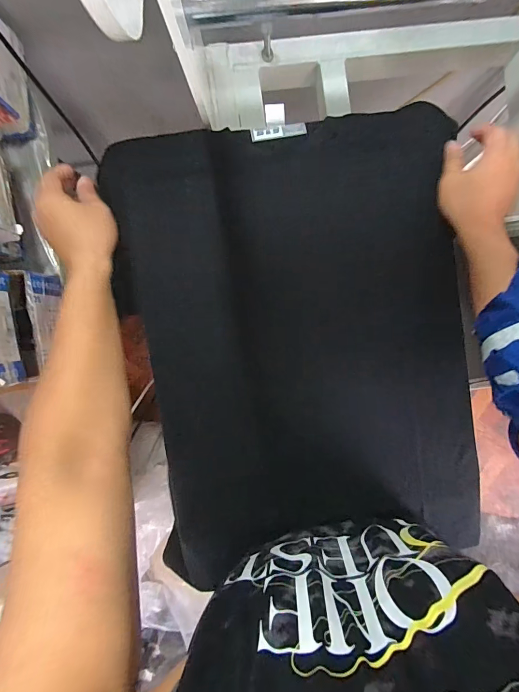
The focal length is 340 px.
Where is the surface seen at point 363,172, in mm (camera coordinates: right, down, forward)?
(141, -232, 430)

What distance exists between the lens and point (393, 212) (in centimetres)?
43.1

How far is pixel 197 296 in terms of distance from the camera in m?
0.45

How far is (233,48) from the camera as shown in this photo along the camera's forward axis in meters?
0.52

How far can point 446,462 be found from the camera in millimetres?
427

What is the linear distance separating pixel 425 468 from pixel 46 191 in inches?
22.20

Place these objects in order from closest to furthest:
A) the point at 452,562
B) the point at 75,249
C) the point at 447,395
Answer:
the point at 452,562 < the point at 75,249 < the point at 447,395

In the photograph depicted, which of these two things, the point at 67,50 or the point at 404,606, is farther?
the point at 67,50

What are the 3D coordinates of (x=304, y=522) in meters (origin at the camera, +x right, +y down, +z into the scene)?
(0.063, 0.229, 0.442)

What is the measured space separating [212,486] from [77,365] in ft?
0.77

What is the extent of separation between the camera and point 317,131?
42.1 centimetres

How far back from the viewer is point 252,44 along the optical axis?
520mm

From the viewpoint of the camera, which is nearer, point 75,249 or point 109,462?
point 109,462

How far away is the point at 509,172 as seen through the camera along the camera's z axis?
349 mm

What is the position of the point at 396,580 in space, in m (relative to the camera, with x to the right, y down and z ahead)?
(0.107, 0.178, 0.252)

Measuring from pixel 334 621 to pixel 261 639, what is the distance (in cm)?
5.1

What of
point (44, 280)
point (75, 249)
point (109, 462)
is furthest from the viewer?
point (44, 280)

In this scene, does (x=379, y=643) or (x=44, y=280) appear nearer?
(x=379, y=643)

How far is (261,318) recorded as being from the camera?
0.46 m

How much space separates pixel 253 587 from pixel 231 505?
173 mm

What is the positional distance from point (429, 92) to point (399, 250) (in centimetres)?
68.4

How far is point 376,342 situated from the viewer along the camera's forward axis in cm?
45.7

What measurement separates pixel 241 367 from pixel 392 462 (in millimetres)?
237
